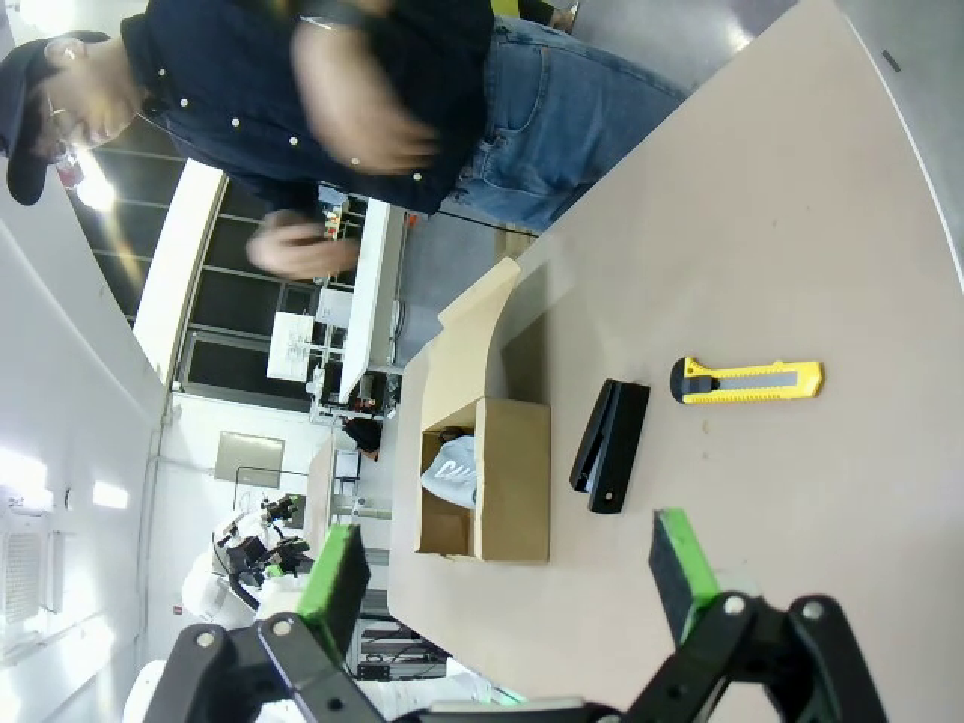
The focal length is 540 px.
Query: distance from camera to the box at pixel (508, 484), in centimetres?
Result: I'd say 58.9 cm.
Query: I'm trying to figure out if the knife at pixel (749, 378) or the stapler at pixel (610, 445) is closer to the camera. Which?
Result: Should be the knife.
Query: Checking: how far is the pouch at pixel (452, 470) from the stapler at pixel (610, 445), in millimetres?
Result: Roughly 311 mm.
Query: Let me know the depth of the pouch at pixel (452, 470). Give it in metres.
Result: 0.730 m or so.
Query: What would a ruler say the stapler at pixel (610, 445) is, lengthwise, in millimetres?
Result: 119 mm or so.
